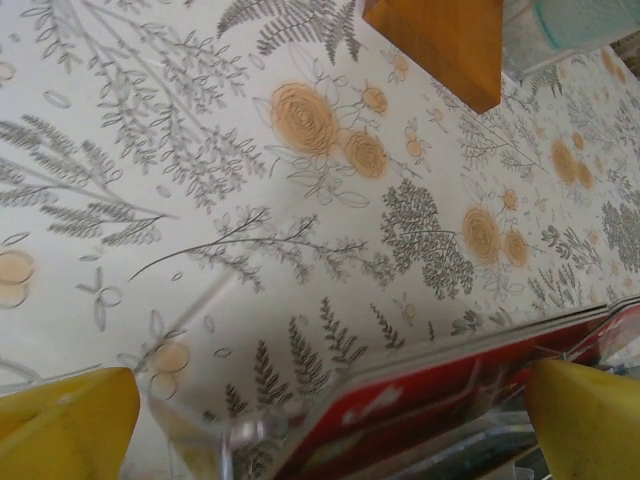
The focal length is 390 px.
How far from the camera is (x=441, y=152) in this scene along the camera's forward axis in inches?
10.28

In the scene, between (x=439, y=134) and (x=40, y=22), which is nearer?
(x=40, y=22)

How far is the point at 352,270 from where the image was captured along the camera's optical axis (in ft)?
0.647

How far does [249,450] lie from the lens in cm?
15.0

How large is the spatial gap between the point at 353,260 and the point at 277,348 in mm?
60

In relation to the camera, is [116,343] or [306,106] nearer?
[116,343]

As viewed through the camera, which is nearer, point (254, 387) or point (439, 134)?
point (254, 387)

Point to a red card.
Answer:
(400, 405)

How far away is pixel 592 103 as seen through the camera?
1.473ft

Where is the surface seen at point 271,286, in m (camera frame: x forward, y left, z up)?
(0.170, 0.023, -0.020)

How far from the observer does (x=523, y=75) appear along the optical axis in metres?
0.340

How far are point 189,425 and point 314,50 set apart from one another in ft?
0.634

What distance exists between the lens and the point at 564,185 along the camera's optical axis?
35.9cm

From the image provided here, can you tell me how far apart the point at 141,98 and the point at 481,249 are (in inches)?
8.63

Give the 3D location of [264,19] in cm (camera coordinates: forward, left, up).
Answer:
(20.0, 3.1, 11.5)

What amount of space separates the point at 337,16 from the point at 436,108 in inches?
3.54

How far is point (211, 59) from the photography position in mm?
177

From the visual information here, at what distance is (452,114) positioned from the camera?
0.915ft
